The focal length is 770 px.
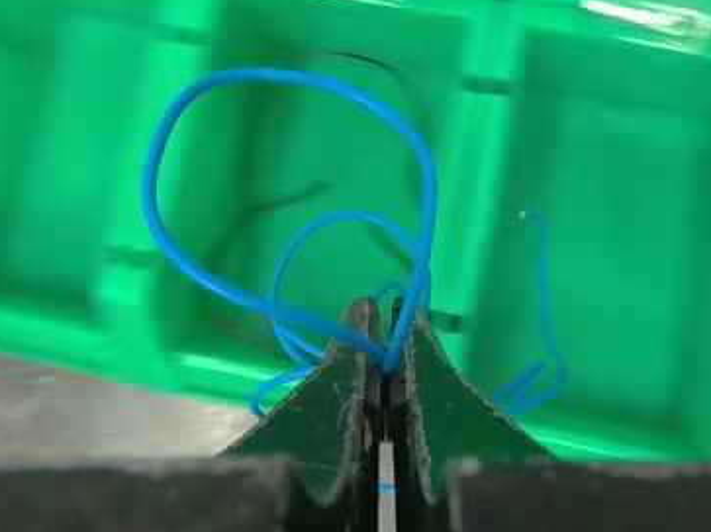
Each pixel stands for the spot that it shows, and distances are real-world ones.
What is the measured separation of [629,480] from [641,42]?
0.884ft

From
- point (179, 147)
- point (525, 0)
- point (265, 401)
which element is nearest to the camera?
point (525, 0)

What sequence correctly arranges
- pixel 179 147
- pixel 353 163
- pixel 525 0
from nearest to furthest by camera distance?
pixel 525 0 → pixel 179 147 → pixel 353 163

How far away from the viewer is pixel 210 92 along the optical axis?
12.29 inches

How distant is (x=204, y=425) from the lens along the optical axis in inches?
14.65

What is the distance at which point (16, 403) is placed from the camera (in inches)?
15.22

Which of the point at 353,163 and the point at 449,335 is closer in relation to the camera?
the point at 449,335

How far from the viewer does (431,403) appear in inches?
3.79

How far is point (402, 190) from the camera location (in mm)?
358

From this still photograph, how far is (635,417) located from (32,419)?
0.287 metres

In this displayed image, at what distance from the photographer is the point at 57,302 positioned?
1.231 ft

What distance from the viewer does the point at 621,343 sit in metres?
0.342

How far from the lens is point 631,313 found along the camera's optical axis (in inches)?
13.46

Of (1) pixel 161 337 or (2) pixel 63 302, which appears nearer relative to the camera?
(1) pixel 161 337

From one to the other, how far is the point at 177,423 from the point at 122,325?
8.2 centimetres

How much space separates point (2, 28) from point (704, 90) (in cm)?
31.4

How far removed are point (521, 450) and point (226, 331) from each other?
0.910 ft

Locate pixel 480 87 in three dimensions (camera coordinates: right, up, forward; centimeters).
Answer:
(4.7, 6.7, 28.2)

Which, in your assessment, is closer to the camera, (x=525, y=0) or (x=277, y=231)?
(x=525, y=0)

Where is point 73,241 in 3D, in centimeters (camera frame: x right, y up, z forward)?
(-13.8, 1.2, 38.3)

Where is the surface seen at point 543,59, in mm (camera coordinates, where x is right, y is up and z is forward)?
(78, 85, 309)

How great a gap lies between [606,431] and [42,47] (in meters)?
0.322

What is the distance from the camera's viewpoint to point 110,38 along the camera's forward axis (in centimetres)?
38.6
